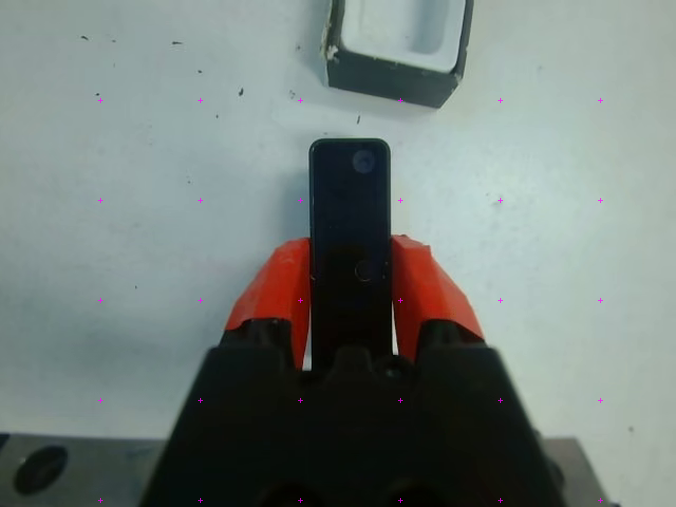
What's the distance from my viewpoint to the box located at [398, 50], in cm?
11 cm.
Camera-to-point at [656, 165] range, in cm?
14 cm.
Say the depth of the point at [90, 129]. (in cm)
12 cm.
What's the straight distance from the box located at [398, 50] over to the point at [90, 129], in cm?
12 cm.
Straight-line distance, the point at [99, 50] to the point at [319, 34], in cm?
8 cm.
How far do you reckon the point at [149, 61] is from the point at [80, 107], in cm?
3 cm.
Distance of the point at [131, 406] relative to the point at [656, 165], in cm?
25 cm.
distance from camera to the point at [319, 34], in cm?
12 cm.
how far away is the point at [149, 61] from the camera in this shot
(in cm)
12 cm.
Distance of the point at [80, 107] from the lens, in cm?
12 cm.
